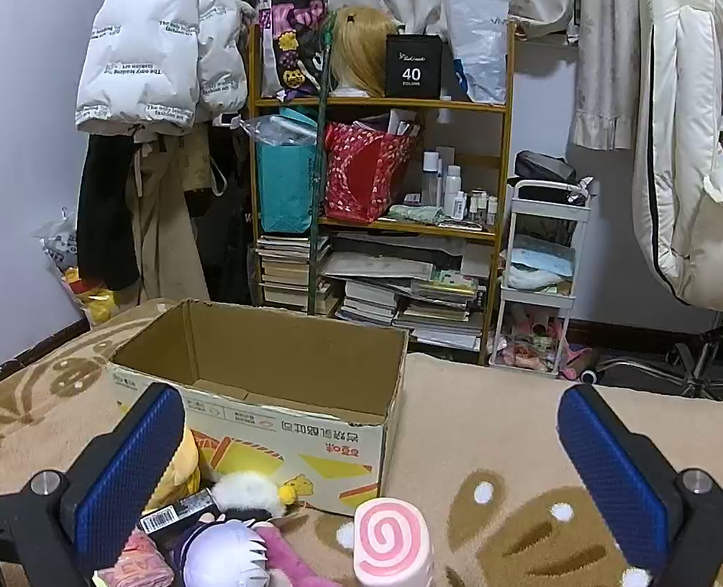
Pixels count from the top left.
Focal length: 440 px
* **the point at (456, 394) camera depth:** 52.3 centimeters.
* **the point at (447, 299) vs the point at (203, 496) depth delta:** 91.1 centimeters.
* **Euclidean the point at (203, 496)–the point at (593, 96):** 122.8 centimeters.
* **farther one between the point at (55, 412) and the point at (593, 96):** The point at (593, 96).
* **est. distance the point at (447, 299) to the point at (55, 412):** 100.9 centimeters.
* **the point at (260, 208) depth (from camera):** 120.2 centimeters.
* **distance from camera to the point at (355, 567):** 26.3 centimeters.
